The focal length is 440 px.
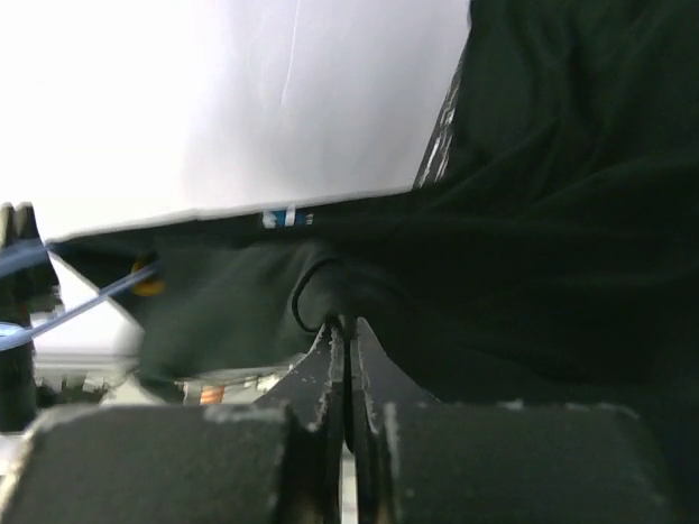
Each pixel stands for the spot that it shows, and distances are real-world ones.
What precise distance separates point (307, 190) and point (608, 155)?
0.443m

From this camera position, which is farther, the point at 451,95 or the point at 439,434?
the point at 451,95

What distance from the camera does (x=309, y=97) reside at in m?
0.600

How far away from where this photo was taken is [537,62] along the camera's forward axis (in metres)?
0.407

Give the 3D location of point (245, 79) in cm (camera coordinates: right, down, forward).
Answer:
(-13.6, -23.9, 57.4)

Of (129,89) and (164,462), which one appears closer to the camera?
(164,462)

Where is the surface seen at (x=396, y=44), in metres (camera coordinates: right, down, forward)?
(0.062, -0.285, 0.574)

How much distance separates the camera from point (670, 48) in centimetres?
29.1

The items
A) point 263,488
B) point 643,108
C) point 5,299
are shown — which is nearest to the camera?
point 263,488

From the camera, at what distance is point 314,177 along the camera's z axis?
0.674 metres

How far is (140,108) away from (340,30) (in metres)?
0.278

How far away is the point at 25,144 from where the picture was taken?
0.581m

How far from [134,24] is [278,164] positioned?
244 millimetres

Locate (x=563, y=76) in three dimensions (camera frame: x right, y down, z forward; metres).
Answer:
(0.180, -0.156, 0.365)

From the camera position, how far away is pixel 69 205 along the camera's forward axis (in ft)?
2.102

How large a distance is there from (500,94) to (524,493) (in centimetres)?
50.4

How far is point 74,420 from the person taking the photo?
0.110ft

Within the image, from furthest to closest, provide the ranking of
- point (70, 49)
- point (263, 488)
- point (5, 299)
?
point (70, 49)
point (5, 299)
point (263, 488)

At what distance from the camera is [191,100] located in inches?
22.80

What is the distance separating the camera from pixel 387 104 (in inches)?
24.40

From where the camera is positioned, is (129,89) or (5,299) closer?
(5,299)

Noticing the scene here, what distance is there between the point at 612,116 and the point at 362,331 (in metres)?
0.311
